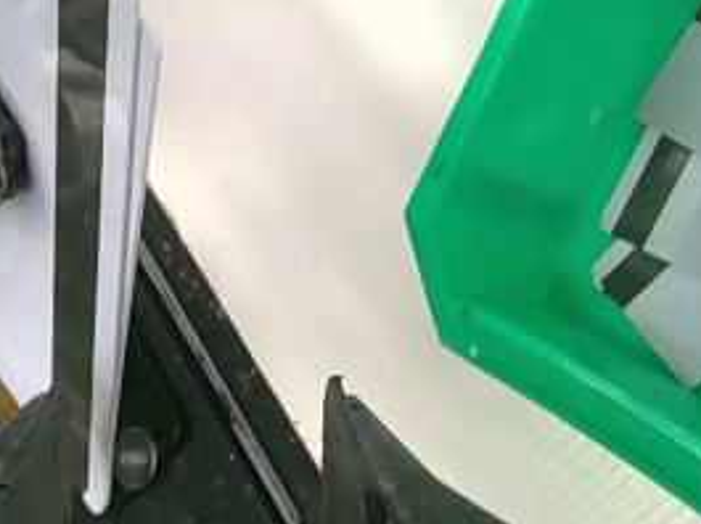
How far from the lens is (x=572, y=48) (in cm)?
32.3

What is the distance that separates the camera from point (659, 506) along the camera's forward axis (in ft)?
1.106

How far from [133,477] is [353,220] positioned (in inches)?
6.62

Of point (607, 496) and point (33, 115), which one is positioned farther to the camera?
point (607, 496)

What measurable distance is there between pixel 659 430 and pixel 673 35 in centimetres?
13.3

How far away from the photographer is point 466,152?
312 millimetres

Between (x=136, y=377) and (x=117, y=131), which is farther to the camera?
(x=136, y=377)

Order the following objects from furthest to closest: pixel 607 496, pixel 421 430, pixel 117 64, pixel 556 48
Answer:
pixel 421 430
pixel 607 496
pixel 556 48
pixel 117 64

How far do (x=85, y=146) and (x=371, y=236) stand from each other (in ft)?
0.977

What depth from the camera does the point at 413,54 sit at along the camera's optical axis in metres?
0.427

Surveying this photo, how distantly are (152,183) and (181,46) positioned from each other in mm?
72

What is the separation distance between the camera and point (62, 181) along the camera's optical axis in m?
0.141

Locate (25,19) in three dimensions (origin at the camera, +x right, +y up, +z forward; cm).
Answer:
(-4.4, 3.3, 13.8)

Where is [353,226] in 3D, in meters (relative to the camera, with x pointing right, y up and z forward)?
(0.000, 0.015, 0.435)

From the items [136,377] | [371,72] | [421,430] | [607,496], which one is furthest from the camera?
[136,377]

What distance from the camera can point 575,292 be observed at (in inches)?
14.29

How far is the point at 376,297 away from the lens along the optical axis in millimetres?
421

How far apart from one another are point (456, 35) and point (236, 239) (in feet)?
0.452

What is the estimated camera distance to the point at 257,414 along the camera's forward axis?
0.455 metres

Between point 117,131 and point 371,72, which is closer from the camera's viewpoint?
point 117,131

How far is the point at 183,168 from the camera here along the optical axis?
1.675 feet

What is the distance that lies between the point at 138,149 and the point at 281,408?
329 millimetres

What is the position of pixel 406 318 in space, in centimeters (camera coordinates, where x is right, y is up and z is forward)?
(2.1, -2.2, 41.1)
